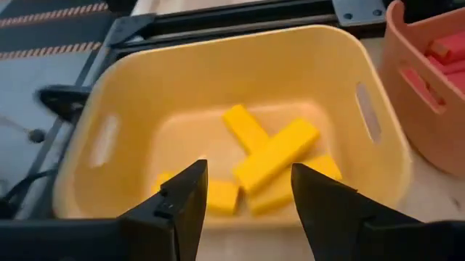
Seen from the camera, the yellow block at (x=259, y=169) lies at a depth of 18.9 centimetres.
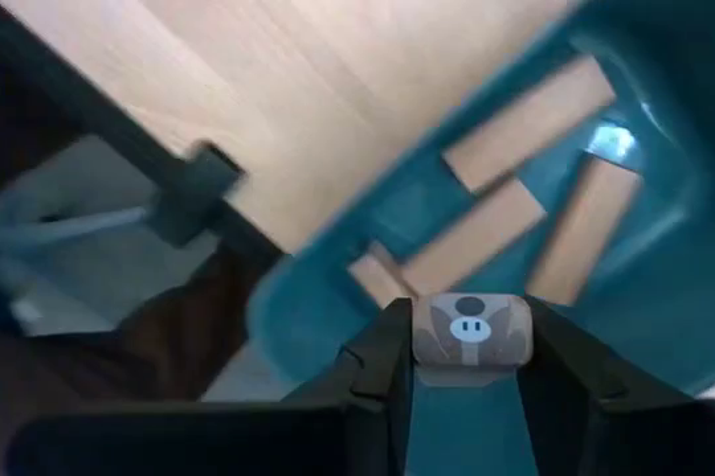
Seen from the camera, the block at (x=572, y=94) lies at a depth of 17.9 centimetres.
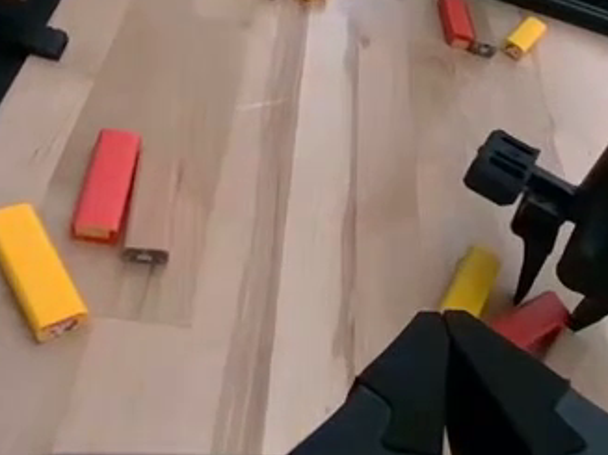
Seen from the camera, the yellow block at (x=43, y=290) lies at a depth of 29.2 centimetres.
